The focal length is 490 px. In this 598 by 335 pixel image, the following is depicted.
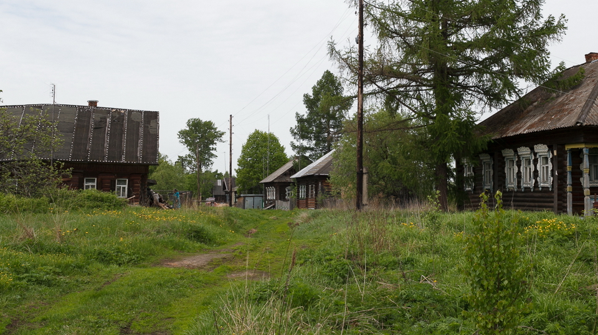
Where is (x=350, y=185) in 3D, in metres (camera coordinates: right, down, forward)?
(2.93, 1.03, 27.57)

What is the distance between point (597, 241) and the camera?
882 cm

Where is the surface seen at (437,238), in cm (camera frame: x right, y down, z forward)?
(291, 149, 1011)

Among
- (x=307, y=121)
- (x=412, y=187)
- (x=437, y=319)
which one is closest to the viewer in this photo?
(x=437, y=319)

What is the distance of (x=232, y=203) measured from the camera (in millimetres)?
42676

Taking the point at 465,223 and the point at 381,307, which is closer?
the point at 381,307

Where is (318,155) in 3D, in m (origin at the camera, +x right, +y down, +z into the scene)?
(2.46, -1.45, 60.21)

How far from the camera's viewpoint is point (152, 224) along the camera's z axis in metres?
13.4

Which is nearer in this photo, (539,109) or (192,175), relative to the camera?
(539,109)

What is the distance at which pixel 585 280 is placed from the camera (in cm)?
670

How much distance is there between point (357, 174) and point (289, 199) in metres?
26.7

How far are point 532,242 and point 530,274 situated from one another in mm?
2601

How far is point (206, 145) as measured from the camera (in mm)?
75968

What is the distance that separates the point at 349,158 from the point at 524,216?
53.2 ft

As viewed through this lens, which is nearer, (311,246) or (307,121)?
(311,246)

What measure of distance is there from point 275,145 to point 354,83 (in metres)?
45.8

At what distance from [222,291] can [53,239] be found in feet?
15.1

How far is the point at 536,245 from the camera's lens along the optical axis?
9.03 meters

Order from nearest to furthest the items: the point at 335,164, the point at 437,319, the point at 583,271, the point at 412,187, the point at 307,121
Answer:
1. the point at 437,319
2. the point at 583,271
3. the point at 412,187
4. the point at 335,164
5. the point at 307,121

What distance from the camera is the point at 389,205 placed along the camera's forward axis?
23.2 metres

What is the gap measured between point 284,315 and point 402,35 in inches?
621

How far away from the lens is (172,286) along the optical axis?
8150mm

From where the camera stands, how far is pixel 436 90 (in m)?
18.7
